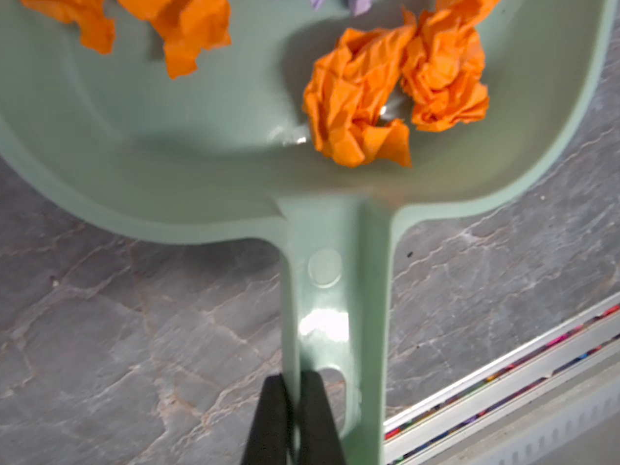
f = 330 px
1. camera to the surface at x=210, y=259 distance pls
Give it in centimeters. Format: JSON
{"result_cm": 11}
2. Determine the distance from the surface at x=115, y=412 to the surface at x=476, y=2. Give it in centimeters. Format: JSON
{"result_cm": 18}
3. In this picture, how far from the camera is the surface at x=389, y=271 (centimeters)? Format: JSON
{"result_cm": 9}
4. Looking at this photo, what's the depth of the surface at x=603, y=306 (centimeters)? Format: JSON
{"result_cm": 20}
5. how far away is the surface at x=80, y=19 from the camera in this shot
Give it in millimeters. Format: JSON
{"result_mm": 71}
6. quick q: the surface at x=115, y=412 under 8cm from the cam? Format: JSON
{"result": false}
